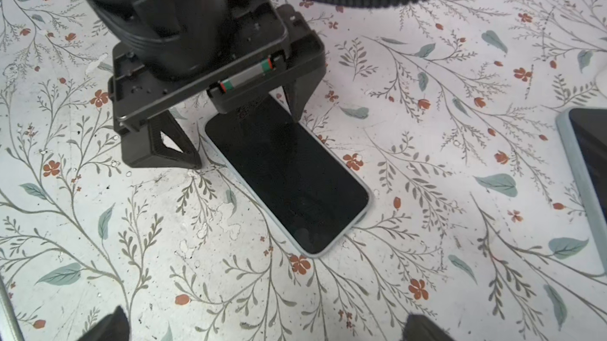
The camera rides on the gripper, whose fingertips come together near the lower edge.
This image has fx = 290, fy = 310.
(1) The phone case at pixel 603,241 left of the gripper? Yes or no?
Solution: no
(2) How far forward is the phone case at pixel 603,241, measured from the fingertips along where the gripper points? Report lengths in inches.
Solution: ~4.4 in
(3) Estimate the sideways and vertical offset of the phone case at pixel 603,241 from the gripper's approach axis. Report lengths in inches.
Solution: right: 10.0 in, down: 2.2 in
